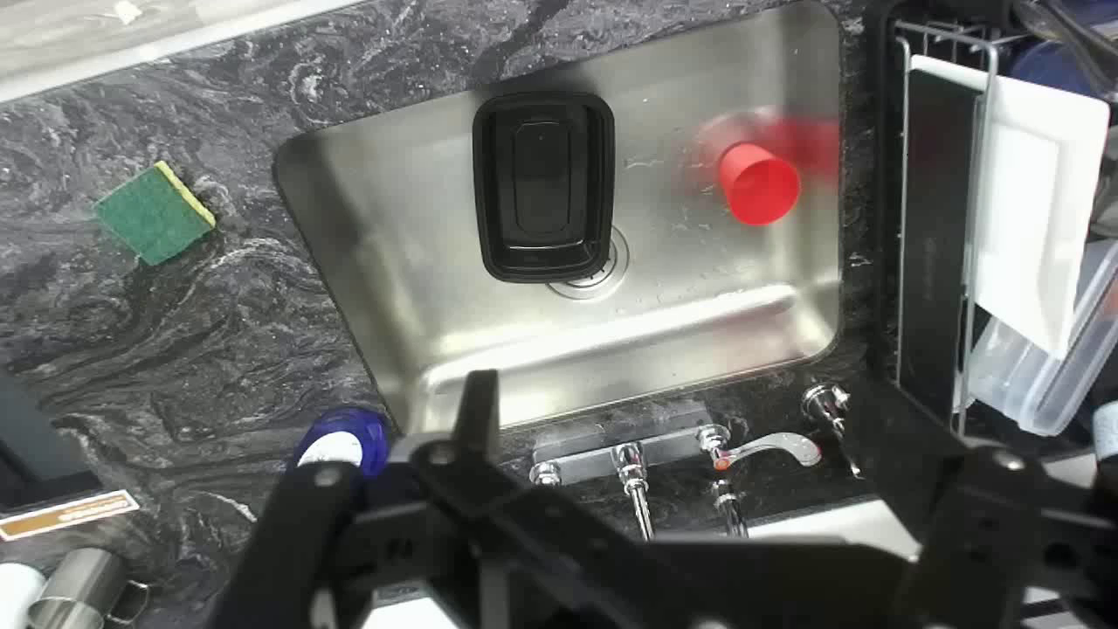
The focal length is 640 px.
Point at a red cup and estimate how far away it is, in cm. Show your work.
Position in the image: (758, 177)
Edges: (719, 166), (791, 206)
Apparent span = √((791 - 719)² + (206 - 166)²) = 82 px
Actual span ≈ 9.1 cm
Distance from the camera = focal length · actual span / apparent span = 640 · 9.1 / 82 = 71.0 cm
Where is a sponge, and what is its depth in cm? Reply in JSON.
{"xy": [149, 210], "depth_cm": 60.1}
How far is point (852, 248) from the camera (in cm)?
67.2
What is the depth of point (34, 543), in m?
0.851
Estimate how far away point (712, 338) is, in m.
0.844
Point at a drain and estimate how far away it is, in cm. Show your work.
Position in the image: (591, 286)
Edges: (570, 297), (626, 247)
Apparent span = √((626 - 570)² + (297 - 247)²) = 75 px
Actual span ≈ 9.8 cm
Distance from the camera = focal length · actual span / apparent span = 640 · 9.8 / 75 = 83.6 cm
